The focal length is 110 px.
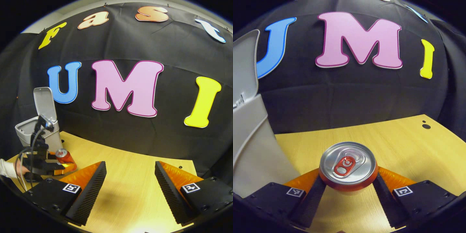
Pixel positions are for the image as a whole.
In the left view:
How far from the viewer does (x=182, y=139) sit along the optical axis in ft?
1.674

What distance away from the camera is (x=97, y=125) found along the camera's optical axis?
665mm

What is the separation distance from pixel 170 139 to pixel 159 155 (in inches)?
6.84

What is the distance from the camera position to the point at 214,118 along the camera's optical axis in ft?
1.280

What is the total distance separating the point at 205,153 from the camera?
0.477m

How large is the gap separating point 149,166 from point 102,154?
32.5 cm

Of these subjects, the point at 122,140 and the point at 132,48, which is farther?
the point at 122,140

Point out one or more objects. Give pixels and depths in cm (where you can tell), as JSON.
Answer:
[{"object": "can", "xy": [63, 155]}, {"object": "bin", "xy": [53, 141], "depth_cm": 46.8}]

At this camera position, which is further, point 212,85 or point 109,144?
point 109,144

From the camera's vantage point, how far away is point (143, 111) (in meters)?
0.520

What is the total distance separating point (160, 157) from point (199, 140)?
29.4cm

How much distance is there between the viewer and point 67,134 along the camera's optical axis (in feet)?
2.785

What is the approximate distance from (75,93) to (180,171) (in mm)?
662

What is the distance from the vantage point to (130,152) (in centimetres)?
68.5

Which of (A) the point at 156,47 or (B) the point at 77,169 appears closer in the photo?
(A) the point at 156,47

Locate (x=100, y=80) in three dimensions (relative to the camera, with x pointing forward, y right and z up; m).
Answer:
(0.525, -0.091, 0.220)

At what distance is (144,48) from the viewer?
39.6cm

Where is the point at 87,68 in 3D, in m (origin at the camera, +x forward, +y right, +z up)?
(0.523, -0.175, 0.311)
